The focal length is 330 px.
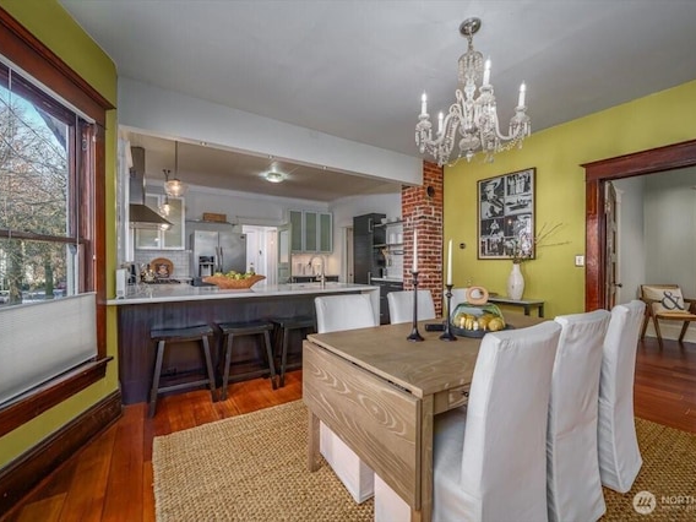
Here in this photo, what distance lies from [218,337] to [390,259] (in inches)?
151

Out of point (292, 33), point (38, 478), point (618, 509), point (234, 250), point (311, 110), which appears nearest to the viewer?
point (618, 509)

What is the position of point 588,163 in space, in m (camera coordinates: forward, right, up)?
(3.07, 2.31, 0.93)

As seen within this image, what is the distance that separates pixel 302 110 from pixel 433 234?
244 cm

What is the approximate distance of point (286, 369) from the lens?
3248mm

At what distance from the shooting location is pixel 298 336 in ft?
11.5

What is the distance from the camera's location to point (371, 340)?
171 centimetres

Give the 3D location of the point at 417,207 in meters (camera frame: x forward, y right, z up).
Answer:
(4.58, 0.98, 0.75)

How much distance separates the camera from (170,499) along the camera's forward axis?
1.56 m

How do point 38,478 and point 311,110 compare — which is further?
point 311,110

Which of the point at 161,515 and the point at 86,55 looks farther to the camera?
the point at 86,55

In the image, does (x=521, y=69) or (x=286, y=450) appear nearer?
(x=286, y=450)

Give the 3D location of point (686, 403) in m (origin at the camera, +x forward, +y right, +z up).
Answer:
(2.42, 2.58, -1.09)

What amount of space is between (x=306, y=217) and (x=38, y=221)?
5.22m

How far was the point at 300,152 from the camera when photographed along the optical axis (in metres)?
3.52

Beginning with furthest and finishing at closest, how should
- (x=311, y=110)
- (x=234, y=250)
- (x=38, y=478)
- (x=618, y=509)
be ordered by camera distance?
(x=234, y=250) > (x=311, y=110) > (x=38, y=478) > (x=618, y=509)

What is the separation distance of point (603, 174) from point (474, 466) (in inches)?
124

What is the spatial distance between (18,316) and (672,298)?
620 centimetres

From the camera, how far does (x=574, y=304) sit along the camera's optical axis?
10.7 feet

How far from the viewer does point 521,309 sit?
3.69m

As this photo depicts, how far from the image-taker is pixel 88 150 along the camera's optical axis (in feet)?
7.25

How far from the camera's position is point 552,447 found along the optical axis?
4.04 ft

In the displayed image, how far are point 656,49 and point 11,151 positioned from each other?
385 centimetres
